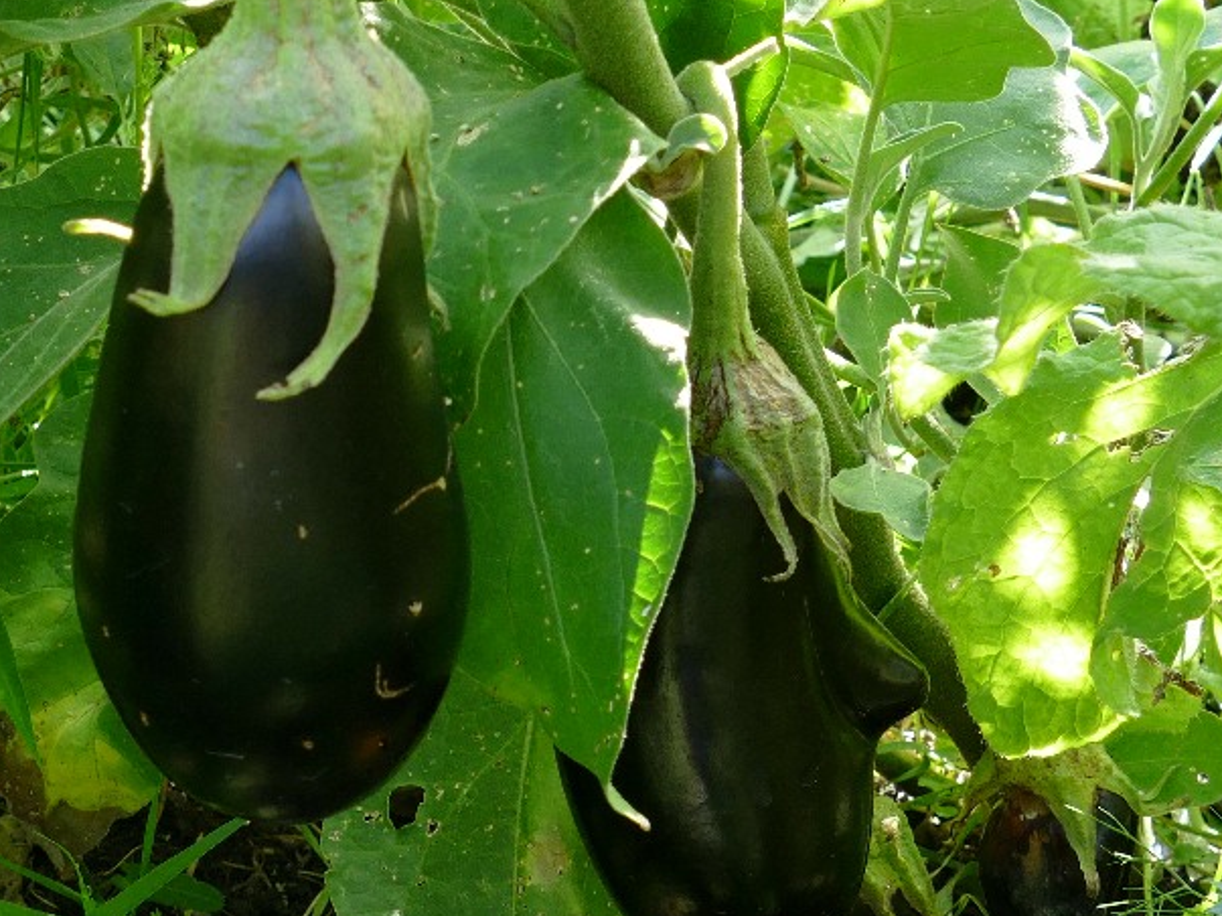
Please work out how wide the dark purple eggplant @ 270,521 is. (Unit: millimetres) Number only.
75
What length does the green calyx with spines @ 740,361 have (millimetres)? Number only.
108
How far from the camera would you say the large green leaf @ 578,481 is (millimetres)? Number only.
729
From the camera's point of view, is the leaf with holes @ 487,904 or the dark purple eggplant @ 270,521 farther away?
leaf with holes
